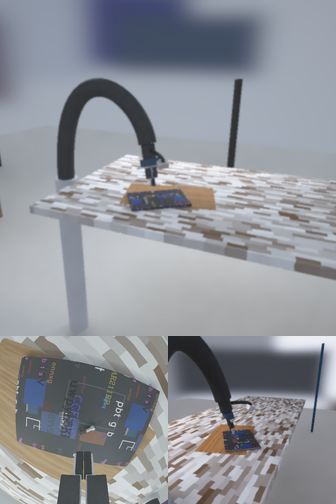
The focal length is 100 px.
### What is the distance between the camera and the bolt at (87, 430)?
about 135 millimetres

### Does the spot at (6, 364) lie beyond 200 millimetres of the camera? True or false?
false

### Depth of the spot at (141, 468) minus depth of the book at (80, 405)?
about 52 millimetres

### How far into the scene is the spot at (12, 341), counting from the camera?
about 102 millimetres

### How far is the spot at (89, 433) from where the picture was taken?
about 143 millimetres

### please estimate depth for the spot at (26, 342)
about 106 millimetres

### Less than 50 millimetres between the lens and the spot at (147, 387)? True or false?
false

